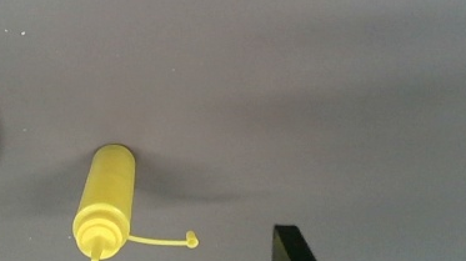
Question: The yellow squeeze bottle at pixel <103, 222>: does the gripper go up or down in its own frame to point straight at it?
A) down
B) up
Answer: A

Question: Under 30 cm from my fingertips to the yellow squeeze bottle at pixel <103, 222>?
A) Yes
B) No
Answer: A

